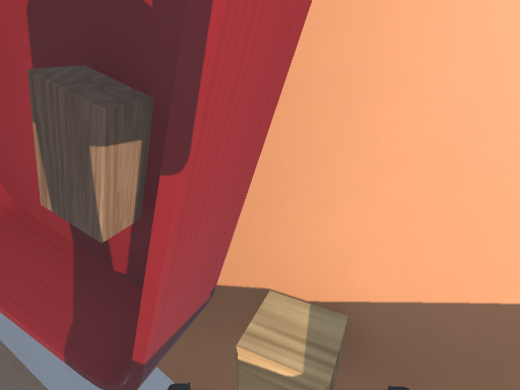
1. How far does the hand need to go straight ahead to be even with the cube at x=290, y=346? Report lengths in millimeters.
7 mm
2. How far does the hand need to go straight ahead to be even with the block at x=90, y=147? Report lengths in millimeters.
35 mm
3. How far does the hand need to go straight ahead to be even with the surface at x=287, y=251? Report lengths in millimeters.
33 mm
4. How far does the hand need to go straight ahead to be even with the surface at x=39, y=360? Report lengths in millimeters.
119 mm
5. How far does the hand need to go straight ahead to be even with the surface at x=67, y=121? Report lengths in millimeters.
38 mm
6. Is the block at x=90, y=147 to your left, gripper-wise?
yes
